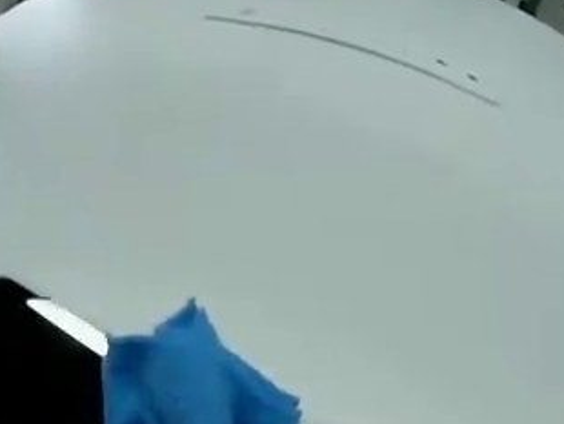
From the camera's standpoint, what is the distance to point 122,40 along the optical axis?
35.0cm

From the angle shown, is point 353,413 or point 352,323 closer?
point 353,413

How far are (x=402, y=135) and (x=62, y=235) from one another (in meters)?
0.226

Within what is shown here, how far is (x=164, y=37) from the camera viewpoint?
1.147 feet

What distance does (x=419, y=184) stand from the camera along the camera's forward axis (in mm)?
228

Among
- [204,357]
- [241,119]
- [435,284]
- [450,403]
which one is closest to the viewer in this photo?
[204,357]

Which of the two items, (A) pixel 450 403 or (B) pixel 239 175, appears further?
(B) pixel 239 175

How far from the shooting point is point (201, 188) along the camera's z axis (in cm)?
21.0

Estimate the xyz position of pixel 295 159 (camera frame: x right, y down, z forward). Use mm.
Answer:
(9, -32, 231)

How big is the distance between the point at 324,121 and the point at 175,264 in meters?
0.146

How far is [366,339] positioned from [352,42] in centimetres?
30.1

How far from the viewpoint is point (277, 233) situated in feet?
0.634

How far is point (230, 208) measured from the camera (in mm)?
202

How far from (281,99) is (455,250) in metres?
0.156

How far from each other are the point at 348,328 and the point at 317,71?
0.722 ft

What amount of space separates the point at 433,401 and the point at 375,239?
85 mm

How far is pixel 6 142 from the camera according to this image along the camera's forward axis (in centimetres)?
24.1

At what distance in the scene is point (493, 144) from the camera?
0.896ft

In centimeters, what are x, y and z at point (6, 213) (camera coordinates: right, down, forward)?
(-16.6, -0.8, 19.3)

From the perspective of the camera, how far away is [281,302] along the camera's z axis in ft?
0.551

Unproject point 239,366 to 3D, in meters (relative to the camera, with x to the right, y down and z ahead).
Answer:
(-0.014, 0.053, 0.124)

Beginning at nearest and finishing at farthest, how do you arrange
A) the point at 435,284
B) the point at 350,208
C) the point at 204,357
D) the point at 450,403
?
the point at 204,357, the point at 450,403, the point at 435,284, the point at 350,208

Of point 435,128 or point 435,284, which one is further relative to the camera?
point 435,128
